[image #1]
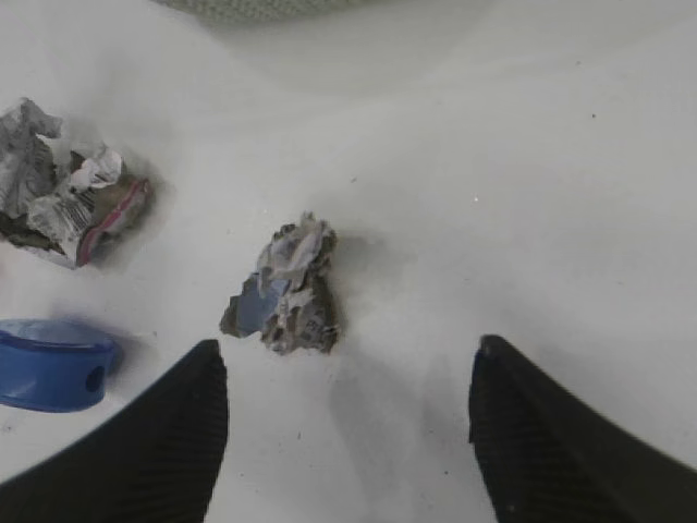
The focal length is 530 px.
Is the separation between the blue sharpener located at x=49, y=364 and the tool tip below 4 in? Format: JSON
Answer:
{"estimate": true}
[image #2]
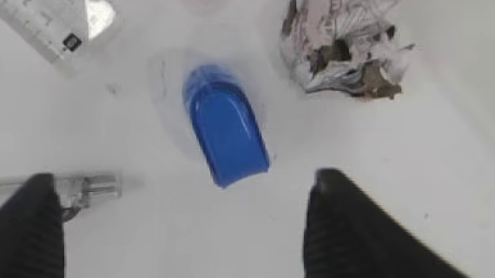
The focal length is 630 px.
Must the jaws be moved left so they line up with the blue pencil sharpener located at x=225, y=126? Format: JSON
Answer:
{"estimate": false}
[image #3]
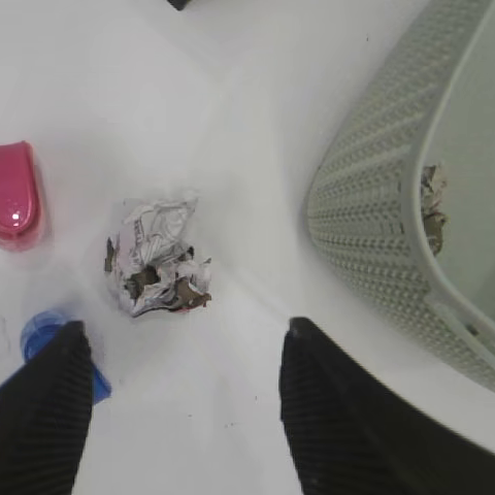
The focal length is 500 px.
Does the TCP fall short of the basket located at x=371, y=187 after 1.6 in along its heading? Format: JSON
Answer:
{"estimate": true}
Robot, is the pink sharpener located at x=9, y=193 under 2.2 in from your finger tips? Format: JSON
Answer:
{"estimate": false}
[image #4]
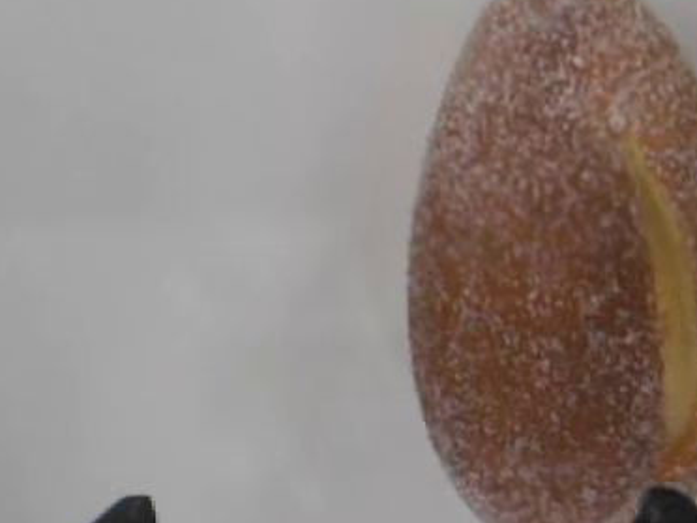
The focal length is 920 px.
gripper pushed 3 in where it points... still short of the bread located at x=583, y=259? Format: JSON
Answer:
{"estimate": false}
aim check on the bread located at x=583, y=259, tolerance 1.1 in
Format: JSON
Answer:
{"estimate": false}
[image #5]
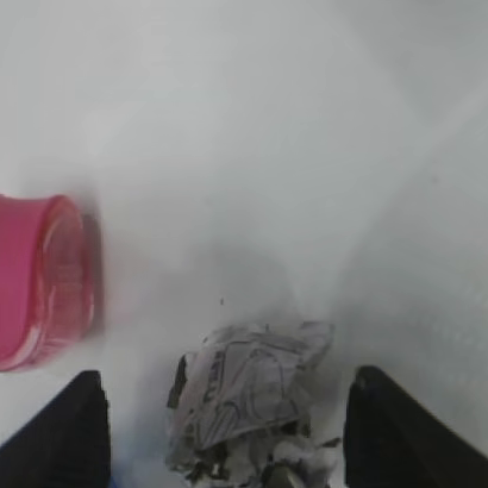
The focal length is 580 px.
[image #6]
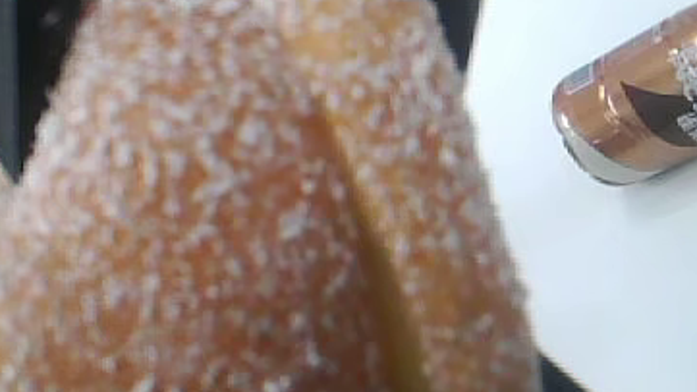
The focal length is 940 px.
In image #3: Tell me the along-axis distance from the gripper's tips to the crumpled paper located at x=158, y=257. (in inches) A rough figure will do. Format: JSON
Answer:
{"estimate_in": 3}
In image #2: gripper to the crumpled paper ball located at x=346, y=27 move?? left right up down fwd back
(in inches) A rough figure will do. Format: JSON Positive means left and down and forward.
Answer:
{"left_in": -2, "down_in": 0, "forward_in": 3}
